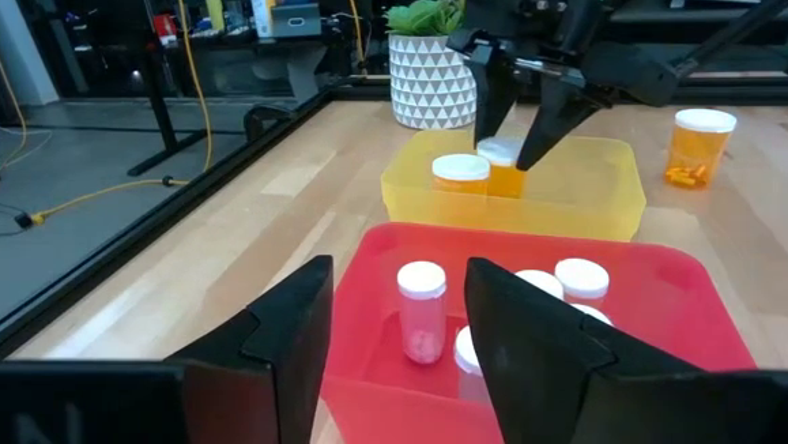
### Taking the white cap near (419, 274) as the reference point, is the yellow bin near (598, 164) to the right or to the left in the picture?
Right

### Is the white cap near (419, 274) over 1.1cm across?
Yep

### To land on the white cap near (419, 274), should the yellow bin near (598, 164) move up or down on screen?
Down

### The white cap near (419, 274) is fixed in place. Closer to the camera or farther from it: which way does the yellow bin near (598, 164) have to go to reach it?
Closer

